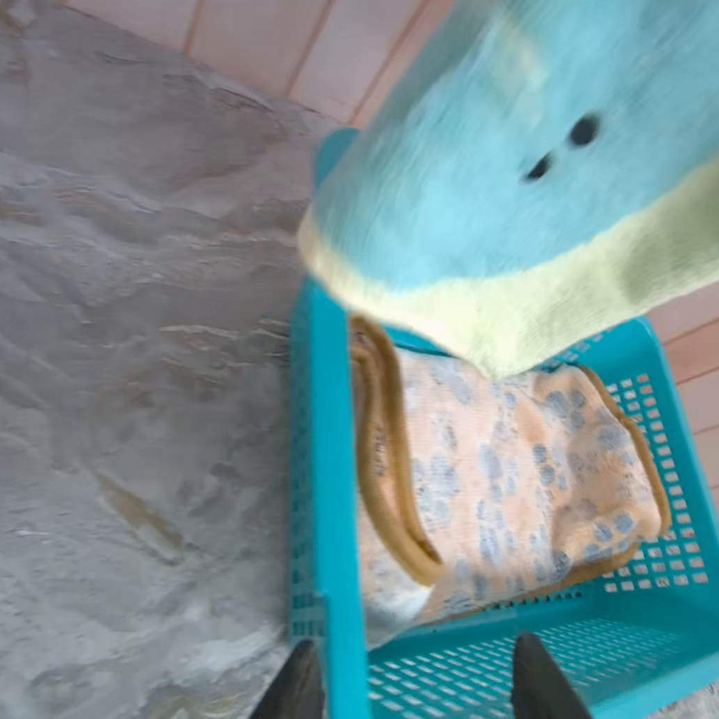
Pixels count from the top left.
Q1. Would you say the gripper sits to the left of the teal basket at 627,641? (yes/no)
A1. yes

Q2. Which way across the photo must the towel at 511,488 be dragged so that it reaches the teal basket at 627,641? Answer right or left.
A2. right

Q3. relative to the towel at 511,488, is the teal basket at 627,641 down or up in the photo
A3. down

